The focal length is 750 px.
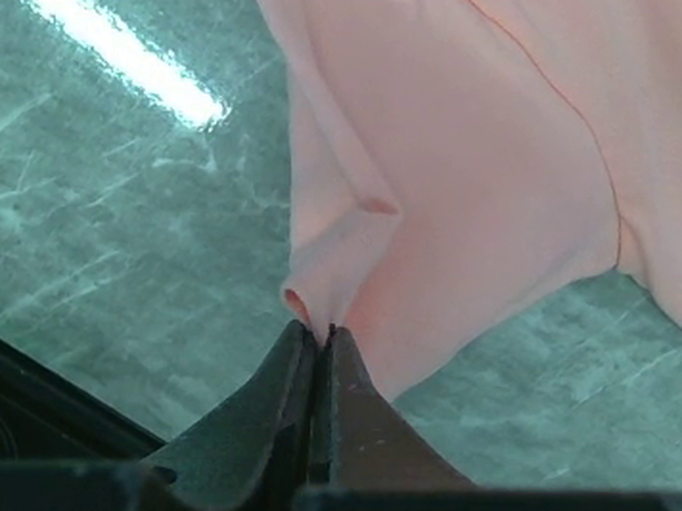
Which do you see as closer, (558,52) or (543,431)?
(558,52)

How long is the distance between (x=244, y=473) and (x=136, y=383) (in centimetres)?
26.7

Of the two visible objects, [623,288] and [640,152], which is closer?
[640,152]

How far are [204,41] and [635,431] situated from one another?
0.831 feet

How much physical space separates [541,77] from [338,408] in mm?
208

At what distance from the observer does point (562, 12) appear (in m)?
0.267

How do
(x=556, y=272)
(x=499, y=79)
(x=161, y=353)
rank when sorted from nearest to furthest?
1. (x=499, y=79)
2. (x=556, y=272)
3. (x=161, y=353)

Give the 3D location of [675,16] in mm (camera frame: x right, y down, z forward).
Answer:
(122, -88, 270)

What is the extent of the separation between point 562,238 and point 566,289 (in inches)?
1.37

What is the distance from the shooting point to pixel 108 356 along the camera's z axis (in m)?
0.324

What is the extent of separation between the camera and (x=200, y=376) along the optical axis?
0.328 meters

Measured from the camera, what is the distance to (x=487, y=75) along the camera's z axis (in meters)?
0.267

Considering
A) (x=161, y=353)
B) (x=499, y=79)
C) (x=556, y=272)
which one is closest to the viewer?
(x=499, y=79)

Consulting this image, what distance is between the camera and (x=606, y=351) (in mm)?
325

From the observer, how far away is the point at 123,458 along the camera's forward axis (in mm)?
340

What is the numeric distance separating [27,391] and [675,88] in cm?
29.3

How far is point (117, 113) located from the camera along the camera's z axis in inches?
11.23

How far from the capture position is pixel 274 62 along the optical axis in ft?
0.914

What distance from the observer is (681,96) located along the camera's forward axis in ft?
0.926

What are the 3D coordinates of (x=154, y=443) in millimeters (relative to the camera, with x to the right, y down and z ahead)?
(-84, 85, 341)

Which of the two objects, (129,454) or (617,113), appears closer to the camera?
(617,113)

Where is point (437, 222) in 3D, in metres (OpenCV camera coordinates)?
(0.035, -0.012, 0.268)

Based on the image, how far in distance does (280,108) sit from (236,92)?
0.017 meters
